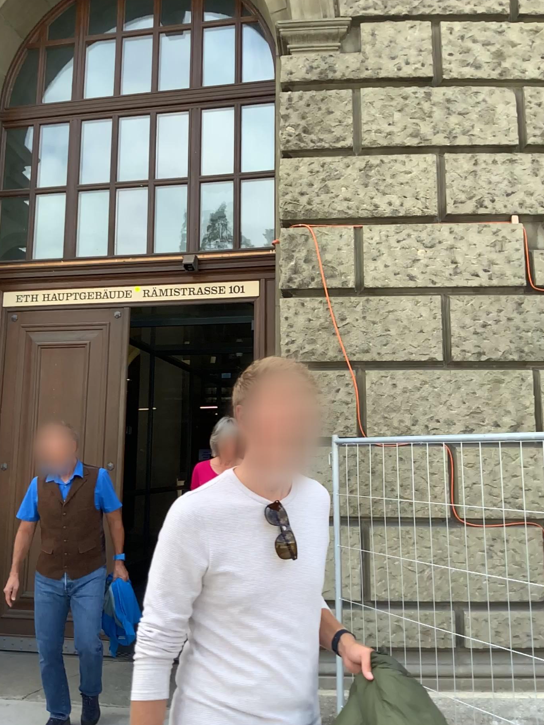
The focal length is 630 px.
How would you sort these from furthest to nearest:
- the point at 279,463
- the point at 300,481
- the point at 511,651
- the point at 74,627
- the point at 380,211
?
the point at 380,211 → the point at 511,651 → the point at 74,627 → the point at 300,481 → the point at 279,463

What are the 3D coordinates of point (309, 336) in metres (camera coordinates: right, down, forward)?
(0.25, -0.18, 4.25)

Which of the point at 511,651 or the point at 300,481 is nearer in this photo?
the point at 300,481

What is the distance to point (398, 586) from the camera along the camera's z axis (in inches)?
156

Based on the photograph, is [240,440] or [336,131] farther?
[336,131]

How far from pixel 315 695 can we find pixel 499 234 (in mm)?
3571

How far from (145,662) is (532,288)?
3682 millimetres

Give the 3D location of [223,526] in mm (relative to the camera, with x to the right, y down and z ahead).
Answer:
(-117, 393, 1517)

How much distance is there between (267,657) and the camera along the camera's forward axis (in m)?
1.48

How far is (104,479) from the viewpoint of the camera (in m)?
3.82

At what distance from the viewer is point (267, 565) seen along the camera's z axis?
60.3 inches

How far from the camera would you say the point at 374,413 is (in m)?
4.13

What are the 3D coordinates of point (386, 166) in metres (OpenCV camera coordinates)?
(0.80, -1.37, 4.43)

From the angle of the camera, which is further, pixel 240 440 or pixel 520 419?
pixel 520 419

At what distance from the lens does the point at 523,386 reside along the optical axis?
13.5 ft

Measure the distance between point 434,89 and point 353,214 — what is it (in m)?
1.09

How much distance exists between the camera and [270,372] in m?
1.58

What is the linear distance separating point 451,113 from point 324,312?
171cm

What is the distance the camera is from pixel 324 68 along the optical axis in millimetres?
4577

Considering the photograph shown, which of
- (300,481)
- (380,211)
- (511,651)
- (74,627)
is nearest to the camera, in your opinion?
(300,481)

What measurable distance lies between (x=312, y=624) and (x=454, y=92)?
4050 millimetres

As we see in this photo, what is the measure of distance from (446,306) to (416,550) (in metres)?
1.60

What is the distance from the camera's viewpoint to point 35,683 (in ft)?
15.2
